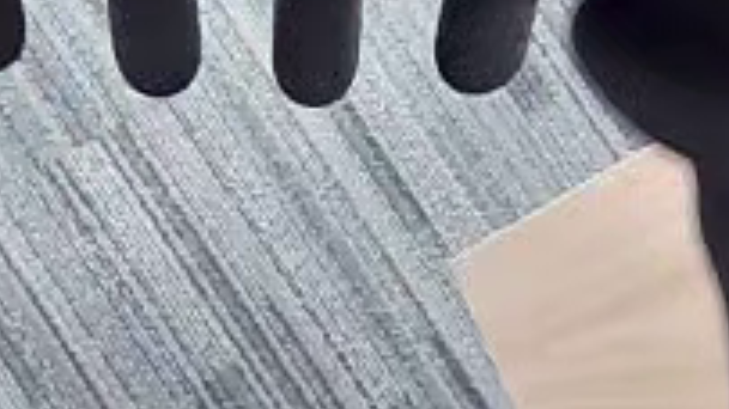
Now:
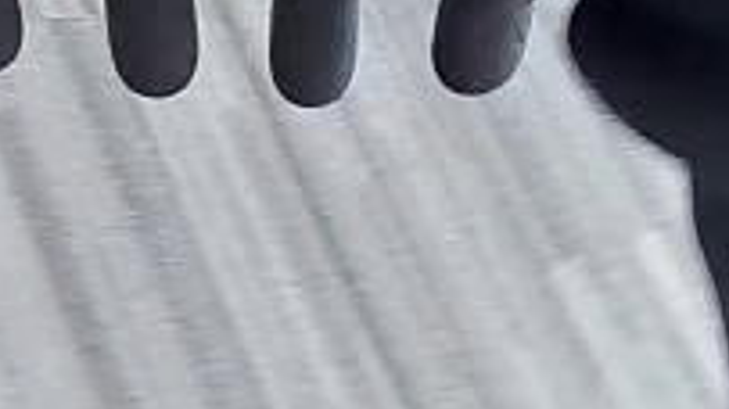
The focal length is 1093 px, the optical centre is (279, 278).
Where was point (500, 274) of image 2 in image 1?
out of view
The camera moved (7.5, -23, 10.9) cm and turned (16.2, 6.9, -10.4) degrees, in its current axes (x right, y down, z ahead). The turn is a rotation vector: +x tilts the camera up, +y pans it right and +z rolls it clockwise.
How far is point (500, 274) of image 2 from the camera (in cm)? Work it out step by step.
Match in image 1: out of view, so can't triangulate
Depth ~ 88.4 cm
